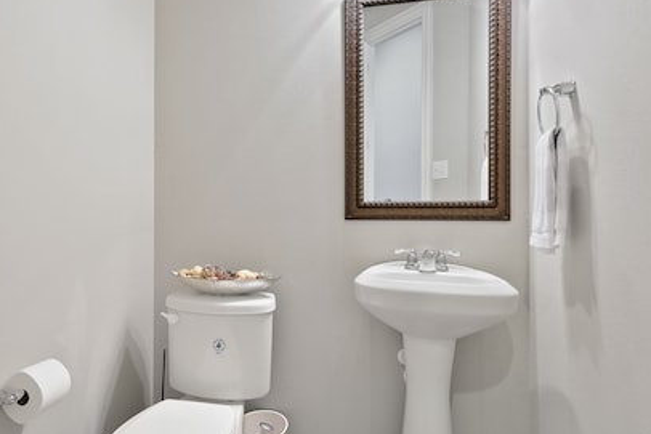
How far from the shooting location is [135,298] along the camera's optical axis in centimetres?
156

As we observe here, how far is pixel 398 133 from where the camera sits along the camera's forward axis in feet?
5.10

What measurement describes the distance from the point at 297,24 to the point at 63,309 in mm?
1328

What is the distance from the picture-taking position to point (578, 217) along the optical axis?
113 centimetres

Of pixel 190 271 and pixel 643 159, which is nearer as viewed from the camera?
pixel 643 159

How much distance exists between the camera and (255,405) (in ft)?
5.35

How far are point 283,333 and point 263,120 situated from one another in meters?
0.86

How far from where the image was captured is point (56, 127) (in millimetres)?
1162

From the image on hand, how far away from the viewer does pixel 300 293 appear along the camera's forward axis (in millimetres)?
1597

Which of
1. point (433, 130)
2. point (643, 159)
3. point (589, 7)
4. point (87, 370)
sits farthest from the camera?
point (433, 130)

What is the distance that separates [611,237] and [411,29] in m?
1.01

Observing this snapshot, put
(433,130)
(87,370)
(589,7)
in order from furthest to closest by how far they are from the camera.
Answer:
(433,130), (87,370), (589,7)

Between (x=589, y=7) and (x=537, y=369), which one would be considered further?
(x=537, y=369)

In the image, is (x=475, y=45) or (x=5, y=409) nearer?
(x=5, y=409)

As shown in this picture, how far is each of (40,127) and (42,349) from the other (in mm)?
647

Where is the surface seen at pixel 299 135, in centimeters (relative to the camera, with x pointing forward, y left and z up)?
(160, 12, 33)

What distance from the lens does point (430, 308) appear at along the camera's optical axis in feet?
3.73

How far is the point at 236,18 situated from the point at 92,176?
865 mm

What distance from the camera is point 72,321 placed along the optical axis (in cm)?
123

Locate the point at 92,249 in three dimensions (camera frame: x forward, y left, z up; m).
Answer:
(1.32, 0.80, -0.11)

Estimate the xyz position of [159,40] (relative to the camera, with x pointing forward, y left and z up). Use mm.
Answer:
(1677, 721, 758)

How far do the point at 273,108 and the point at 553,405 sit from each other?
139 centimetres

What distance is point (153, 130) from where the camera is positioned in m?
1.67
